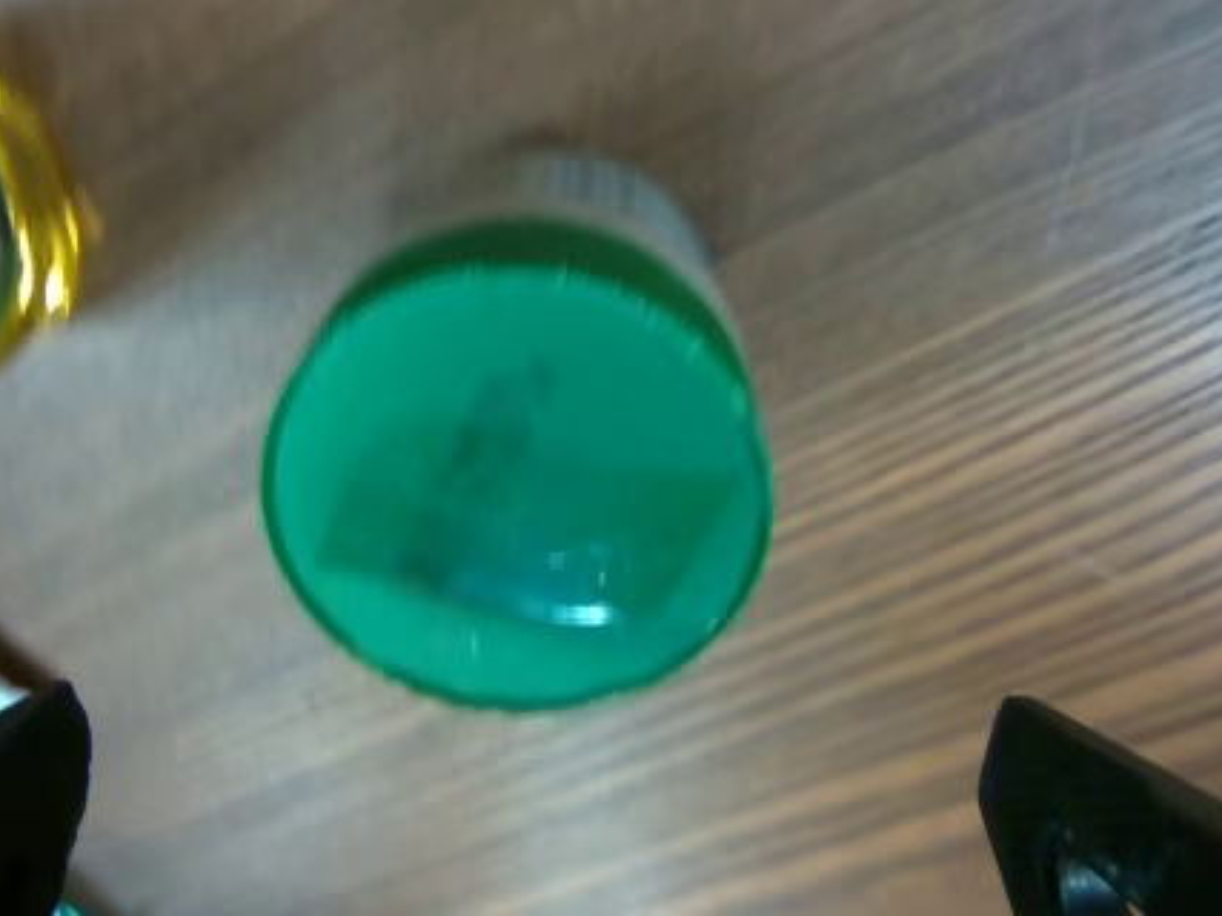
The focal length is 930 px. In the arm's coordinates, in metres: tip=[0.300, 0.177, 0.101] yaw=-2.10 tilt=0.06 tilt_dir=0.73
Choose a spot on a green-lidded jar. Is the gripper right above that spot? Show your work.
Green-lidded jar: pixel (522, 476)
Where the gripper would land: (546, 584)
Offset right in the image ~ -0.003 m
Offset up in the image ~ 0.015 m
Image right, in the arm's axes = (cos(yaw), sin(yaw)) = (cos(-2.10), sin(-2.10)) = (-0.505, -0.863)
Image up, in the arm's axes = (-sin(yaw), cos(yaw)) = (0.863, -0.505)
Move = offset right * image right + offset up * image up = -0.003 * (-0.505, -0.863) + 0.015 * (0.863, -0.505) = (0.014, -0.005) m
Target = tip + move = (0.300, 0.177) + (0.014, -0.005) = (0.314, 0.172) m
Distance to move = sqrt(0.014**2 + (-0.005)**2) = 0.015 m
Lined up (within 0.02 m)? 0.015 < 0.02, so yes
